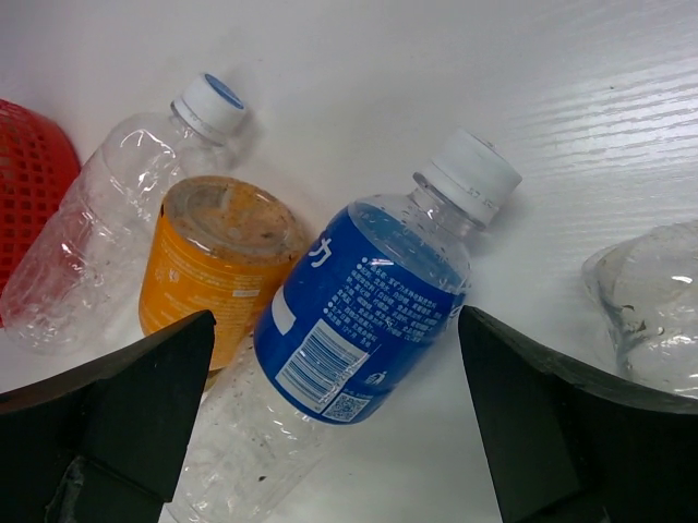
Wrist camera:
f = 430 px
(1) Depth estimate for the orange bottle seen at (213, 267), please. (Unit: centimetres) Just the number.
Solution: 17.3
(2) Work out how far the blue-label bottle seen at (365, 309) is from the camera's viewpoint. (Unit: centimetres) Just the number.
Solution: 14.6
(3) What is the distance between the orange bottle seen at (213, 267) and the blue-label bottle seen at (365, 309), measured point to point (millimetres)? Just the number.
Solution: 68
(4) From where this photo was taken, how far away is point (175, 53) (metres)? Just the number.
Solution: 0.275
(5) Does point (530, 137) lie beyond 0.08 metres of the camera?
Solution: Yes.
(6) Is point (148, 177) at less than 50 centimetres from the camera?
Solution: Yes.
